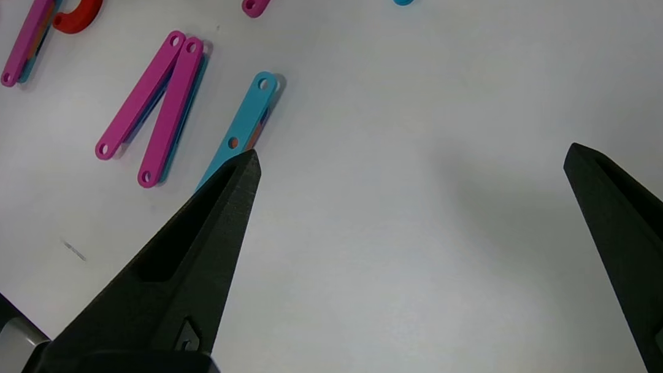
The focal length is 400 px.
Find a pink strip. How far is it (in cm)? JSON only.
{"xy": [189, 59], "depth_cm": 32.6}
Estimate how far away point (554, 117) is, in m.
0.246
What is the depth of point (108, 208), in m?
0.344
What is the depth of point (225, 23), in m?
0.337
